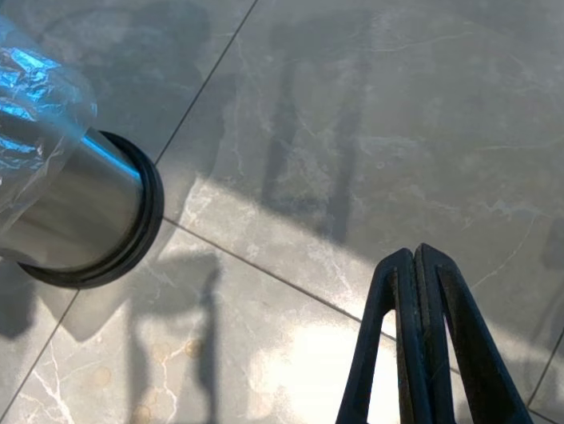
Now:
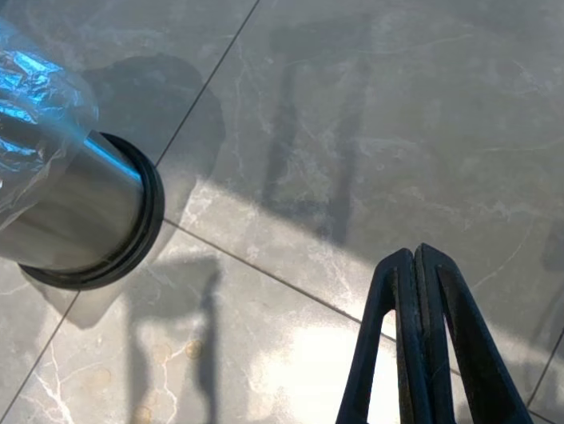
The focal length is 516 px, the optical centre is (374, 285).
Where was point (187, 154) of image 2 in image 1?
[186, 152]
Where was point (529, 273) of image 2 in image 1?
[529, 271]
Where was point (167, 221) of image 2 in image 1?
[166, 219]
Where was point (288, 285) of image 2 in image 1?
[288, 283]
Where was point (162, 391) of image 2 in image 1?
[162, 390]
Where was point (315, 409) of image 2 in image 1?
[315, 408]
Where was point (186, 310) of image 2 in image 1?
[186, 308]
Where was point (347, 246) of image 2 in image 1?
[346, 245]
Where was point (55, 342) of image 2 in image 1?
[54, 341]
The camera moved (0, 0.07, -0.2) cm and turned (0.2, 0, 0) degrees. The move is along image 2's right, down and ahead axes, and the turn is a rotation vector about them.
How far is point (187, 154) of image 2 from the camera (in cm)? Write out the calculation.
Match in image 1: (186, 152)
Lens distortion: small
Corrected for the turn = (186, 152) rotated by (-0.2, 0, 0) degrees = (186, 154)
Shift in x = 186 - 187 = -1 px, too small to triangulate
Depth ≈ 71.1 cm
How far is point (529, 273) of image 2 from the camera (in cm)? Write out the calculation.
Match in image 1: (529, 271)
Lens distortion: small
Corrected for the turn = (529, 271) rotated by (-0.2, 0, 0) degrees = (529, 273)
Shift in x = 529 - 529 = 0 px, too small to triangulate
Depth ≈ 64.3 cm
